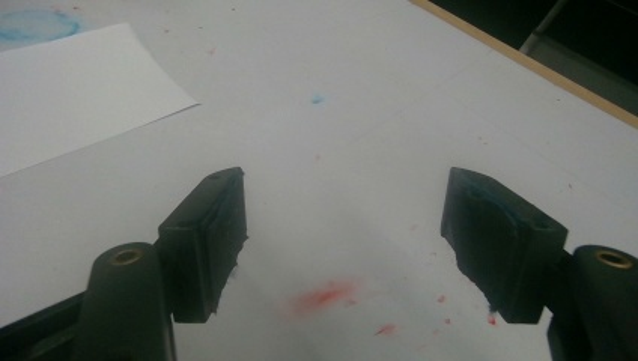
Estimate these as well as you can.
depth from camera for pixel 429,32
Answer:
That's 38.0 cm.
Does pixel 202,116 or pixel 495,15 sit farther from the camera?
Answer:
That's pixel 495,15.
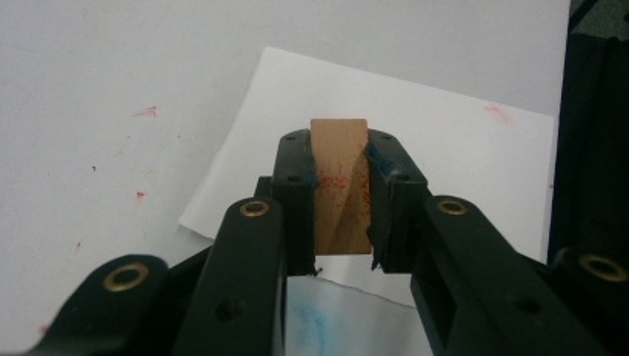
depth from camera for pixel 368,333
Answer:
That's 13.5 cm.
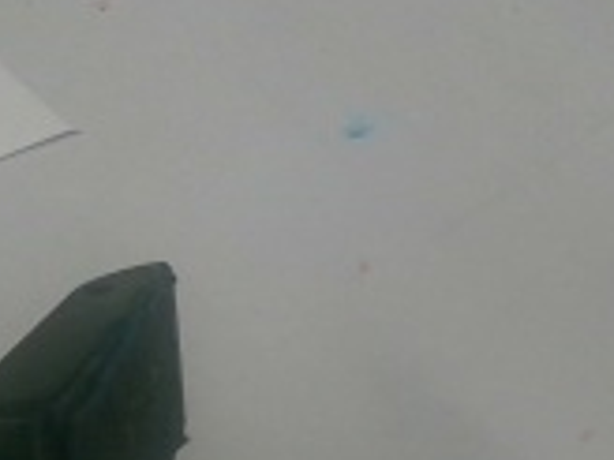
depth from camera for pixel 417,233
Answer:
That's 23.5 cm.
